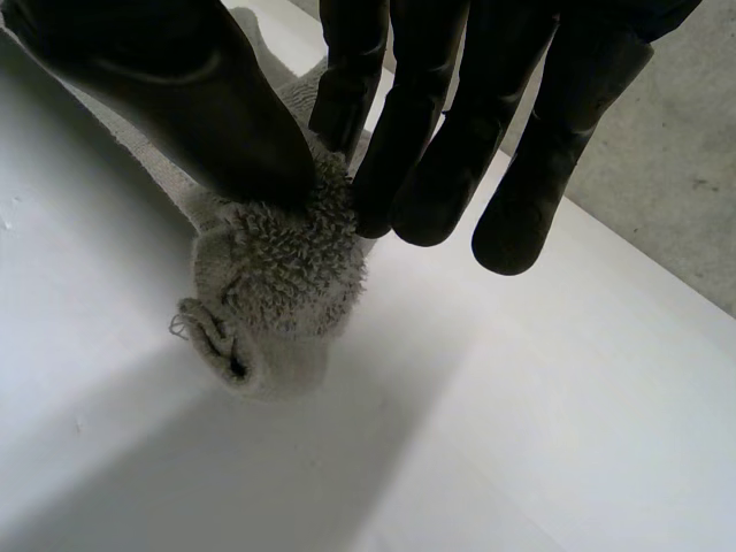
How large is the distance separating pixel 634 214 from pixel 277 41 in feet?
1.73

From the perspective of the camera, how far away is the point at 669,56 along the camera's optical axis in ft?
1.75

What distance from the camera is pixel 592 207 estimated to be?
62.8 centimetres

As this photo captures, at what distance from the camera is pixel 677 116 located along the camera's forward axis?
21.54 inches

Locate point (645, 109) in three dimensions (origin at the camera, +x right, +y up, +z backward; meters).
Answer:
(0.352, 0.203, -0.561)

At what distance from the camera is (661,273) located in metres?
0.57

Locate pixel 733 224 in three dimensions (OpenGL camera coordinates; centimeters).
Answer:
(45.5, 5.9, -55.3)

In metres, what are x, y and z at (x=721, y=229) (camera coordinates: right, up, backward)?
(0.447, 0.054, -0.560)

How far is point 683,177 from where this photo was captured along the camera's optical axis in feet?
1.85

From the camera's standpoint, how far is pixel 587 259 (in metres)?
0.52

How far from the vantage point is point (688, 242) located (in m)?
0.58

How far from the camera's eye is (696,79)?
1.731ft

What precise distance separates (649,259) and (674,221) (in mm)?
58

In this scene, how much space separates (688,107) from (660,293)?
227mm

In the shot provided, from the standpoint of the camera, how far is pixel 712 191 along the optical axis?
21.78 inches
